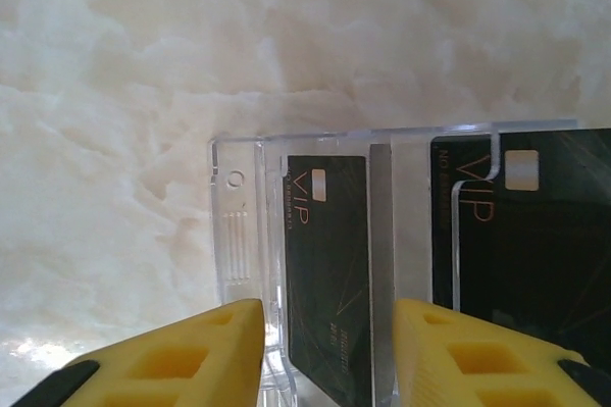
<question>How far must I translate sideways so my jaws align with the thin credit card @ x=324, y=187, in cm? Use signs: + is right.</question>
<answer>-0.1</answer>
<question>In the gripper's own coordinates, how far up or down is the thin credit card @ x=324, y=187 from its approach axis, in cm? Positive means down.</question>
<answer>-0.9</answer>
<question>Quick check: fingertips to the thin credit card @ x=324, y=187, along the approach axis, how far, in cm?</question>
<answer>4.8</answer>
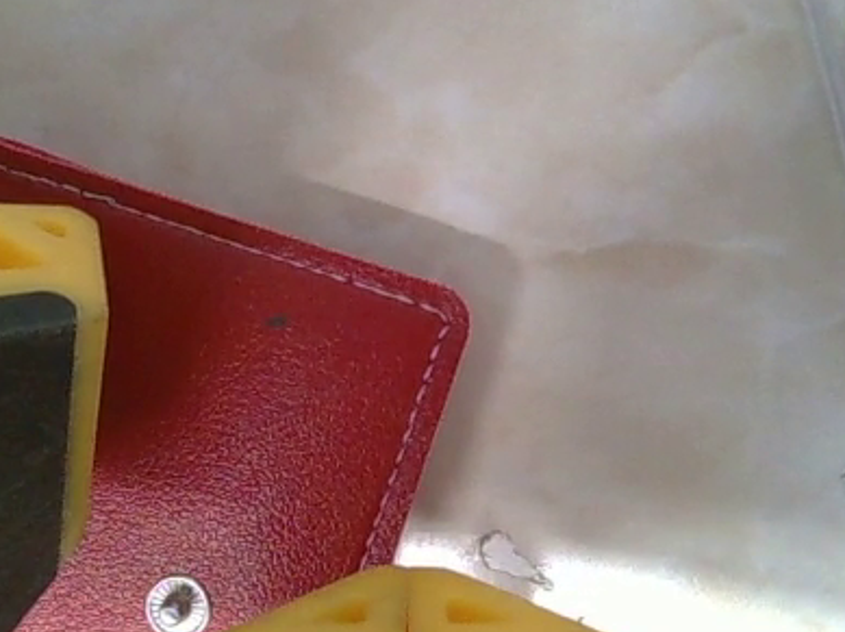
<question>How far must I translate sideways so my jaws align with the red wallet @ x=281, y=370, in cm? Count right as positive.</question>
<answer>-1.7</answer>
<question>In the gripper's own coordinates, how far up or down is the red wallet @ x=281, y=370 from its approach axis, in cm? Positive means down.</question>
<answer>-1.2</answer>
<question>Quick check: fingertips to the red wallet @ x=281, y=370, along the approach axis, how far, in cm?</question>
<answer>3.0</answer>
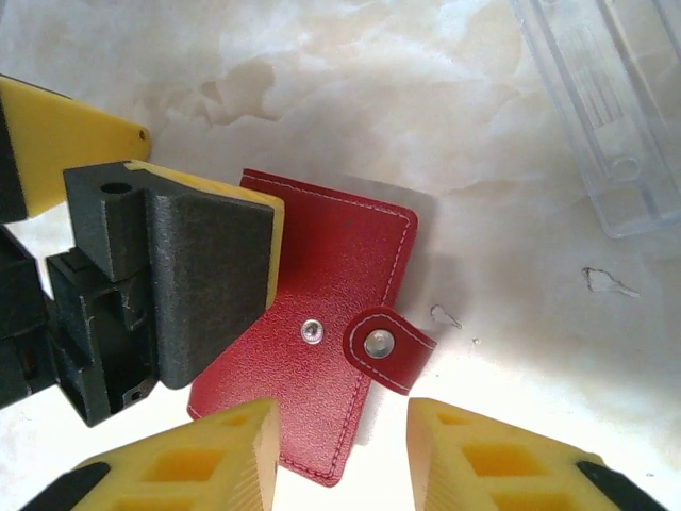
<question>How far must I translate sideways so my jaws align with the red wallet @ x=332, y=335, in cm? Use signs: + is right.</question>
<answer>-0.3</answer>
<question>Quick check: fingertips to the red wallet @ x=332, y=335, along the approach axis, how far, in cm?</question>
<answer>5.7</answer>
